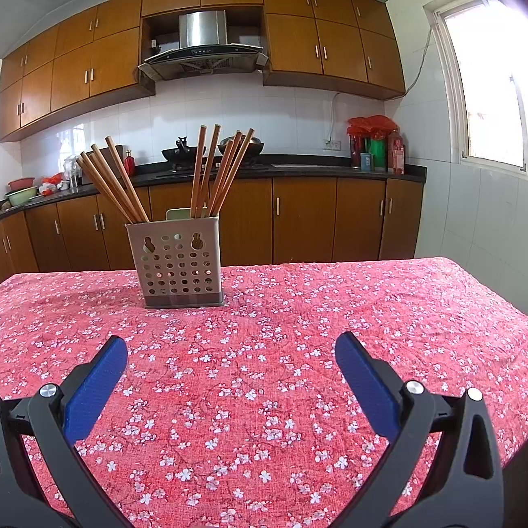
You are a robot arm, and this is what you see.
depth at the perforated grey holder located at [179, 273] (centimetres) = 37.1
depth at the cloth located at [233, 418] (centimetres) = 20.6
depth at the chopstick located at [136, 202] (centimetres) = 31.7
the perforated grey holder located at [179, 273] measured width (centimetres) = 12.9
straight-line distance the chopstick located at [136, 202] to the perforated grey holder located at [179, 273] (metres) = 0.123
